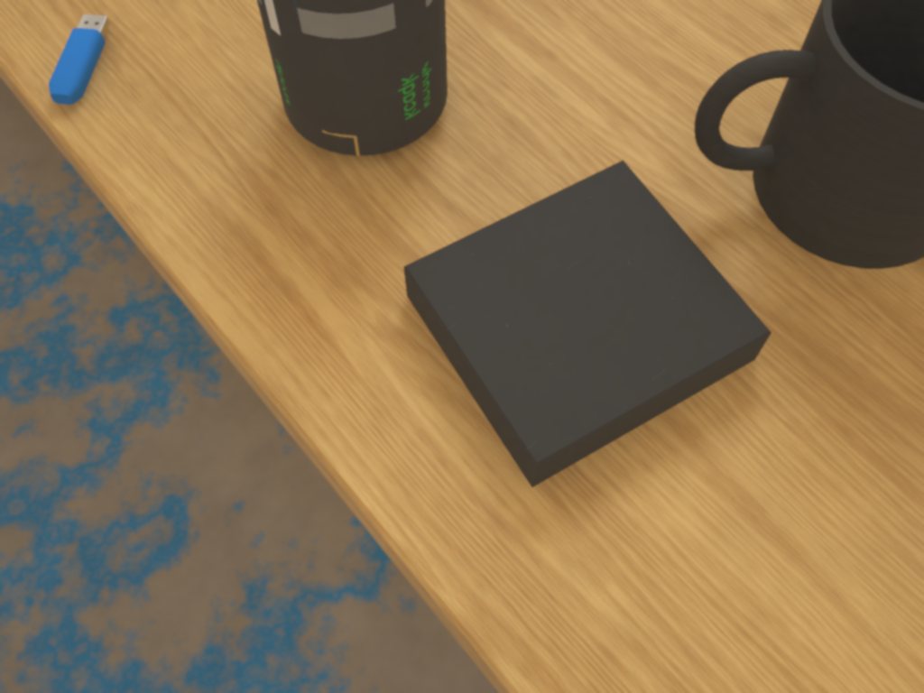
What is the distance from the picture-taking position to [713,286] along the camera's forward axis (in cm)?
34.6

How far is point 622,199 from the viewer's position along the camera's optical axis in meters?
0.366

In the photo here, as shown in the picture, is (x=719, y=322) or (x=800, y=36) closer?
(x=719, y=322)

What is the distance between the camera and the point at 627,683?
0.985 feet

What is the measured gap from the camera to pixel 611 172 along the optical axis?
0.372m

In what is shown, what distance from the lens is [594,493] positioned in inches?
13.06

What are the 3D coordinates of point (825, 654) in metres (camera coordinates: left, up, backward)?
(-0.122, -0.104, -0.304)

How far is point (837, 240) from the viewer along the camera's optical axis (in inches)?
14.45

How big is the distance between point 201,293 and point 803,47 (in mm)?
256

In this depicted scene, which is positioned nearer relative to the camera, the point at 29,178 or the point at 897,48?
the point at 897,48

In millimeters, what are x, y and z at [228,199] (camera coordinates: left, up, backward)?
(102, 64, -396)

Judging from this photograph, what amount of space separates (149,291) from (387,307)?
0.827 m

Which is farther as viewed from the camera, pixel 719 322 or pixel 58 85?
pixel 58 85

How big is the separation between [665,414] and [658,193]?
0.106 metres

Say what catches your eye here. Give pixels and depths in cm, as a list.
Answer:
- plug (78,60): 42.3 cm
- box (581,318): 33.9 cm

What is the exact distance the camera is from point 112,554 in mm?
960

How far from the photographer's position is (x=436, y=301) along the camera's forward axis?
0.343 m

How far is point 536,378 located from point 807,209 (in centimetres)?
13.6
